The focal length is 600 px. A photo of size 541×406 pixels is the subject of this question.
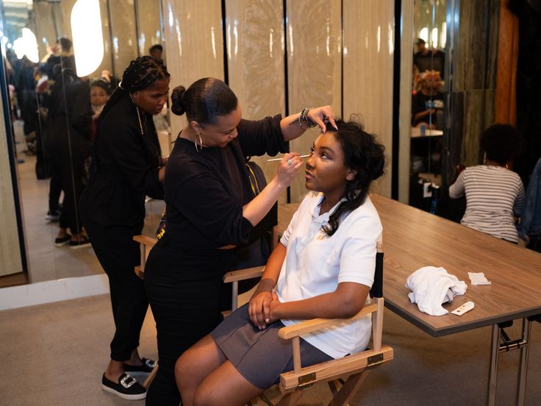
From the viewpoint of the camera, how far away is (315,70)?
3.93m

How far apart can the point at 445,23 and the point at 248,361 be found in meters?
3.24

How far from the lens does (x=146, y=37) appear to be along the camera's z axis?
3572mm

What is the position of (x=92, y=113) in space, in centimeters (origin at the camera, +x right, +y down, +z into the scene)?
(-104, -52, 355)

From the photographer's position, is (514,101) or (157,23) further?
(514,101)

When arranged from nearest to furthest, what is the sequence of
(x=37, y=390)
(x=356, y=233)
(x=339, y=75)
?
(x=356, y=233) → (x=37, y=390) → (x=339, y=75)

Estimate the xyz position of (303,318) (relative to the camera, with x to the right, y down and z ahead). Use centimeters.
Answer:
(10, 35, 183)

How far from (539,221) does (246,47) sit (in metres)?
1.97

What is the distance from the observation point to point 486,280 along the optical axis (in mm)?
2012

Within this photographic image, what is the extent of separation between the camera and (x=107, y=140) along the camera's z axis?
2.37 meters

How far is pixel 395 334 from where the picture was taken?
3.14 metres

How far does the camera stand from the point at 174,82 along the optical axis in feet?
11.9

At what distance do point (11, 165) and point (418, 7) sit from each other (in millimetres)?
2849

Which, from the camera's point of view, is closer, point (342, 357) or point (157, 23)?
point (342, 357)

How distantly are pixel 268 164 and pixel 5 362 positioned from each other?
6.34 feet

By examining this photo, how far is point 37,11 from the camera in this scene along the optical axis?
3.36 meters

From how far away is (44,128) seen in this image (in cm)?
350

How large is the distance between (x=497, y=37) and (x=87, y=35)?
2.79 metres

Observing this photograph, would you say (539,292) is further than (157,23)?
No

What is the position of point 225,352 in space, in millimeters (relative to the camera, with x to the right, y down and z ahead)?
(-143, 472, 1910)

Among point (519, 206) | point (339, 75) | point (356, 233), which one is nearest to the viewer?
point (356, 233)

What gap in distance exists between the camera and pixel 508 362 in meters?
2.86

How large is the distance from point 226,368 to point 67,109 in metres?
2.20
